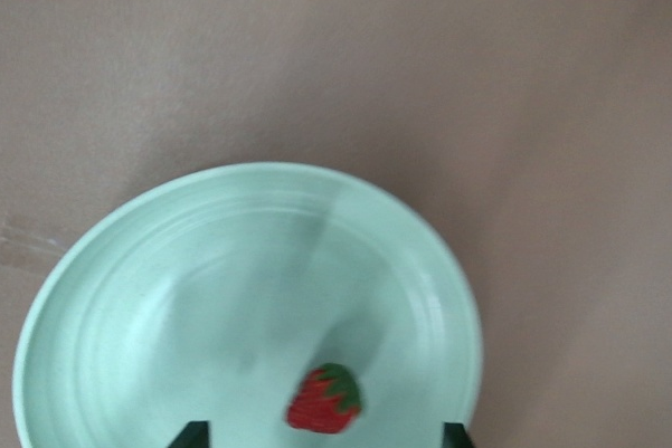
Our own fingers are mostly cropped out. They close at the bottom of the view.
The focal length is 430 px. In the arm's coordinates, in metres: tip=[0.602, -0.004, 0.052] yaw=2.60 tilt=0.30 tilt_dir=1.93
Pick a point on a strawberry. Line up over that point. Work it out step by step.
Strawberry: at (323, 401)
Going straight down, the gripper lands at: (314, 390)
Offset right in the picture ≈ 0.003 m
Offset up in the picture ≈ -0.004 m
Picture right, in the arm's axes = (cos(yaw), sin(yaw)) = (cos(2.60), sin(2.60)) = (-0.857, 0.516)
Picture up, in the arm's axes = (-sin(yaw), cos(yaw)) = (-0.516, -0.857)
Move = offset right × picture right + offset up × picture up = 0.003 × (-0.857, 0.516) + (-0.004) × (-0.516, -0.857) = (-0.001, 0.005) m
Target = tip + move = (0.602, -0.004) + (-0.001, 0.005) = (0.601, 0.001) m
Length of the move = √((-0.001)² + 0.005²) = 0.005 m
Already lined up (within 0.02 m)? 0.005 < 0.02, so yes
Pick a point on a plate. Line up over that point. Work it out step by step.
Plate: at (93, 291)
Going straight down, the gripper lands at: (314, 390)
Offset right in the picture ≈ -0.087 m
Offset up in the picture ≈ 0.052 m
Picture right, in the arm's axes = (cos(yaw), sin(yaw)) = (cos(2.60), sin(2.60)) = (-0.857, 0.516)
Picture up, in the arm's axes = (-sin(yaw), cos(yaw)) = (-0.516, -0.857)
Move = offset right × picture right + offset up × picture up = -0.087 × (-0.857, 0.516) + 0.052 × (-0.516, -0.857) = (0.048, -0.089) m
Target = tip + move = (0.602, -0.004) + (0.048, -0.089) = (0.650, -0.093) m
Length of the move = √(0.048² + (-0.089)²) = 0.101 m
Already lined up (within 0.02 m)? 0.101 ≥ 0.02, so no
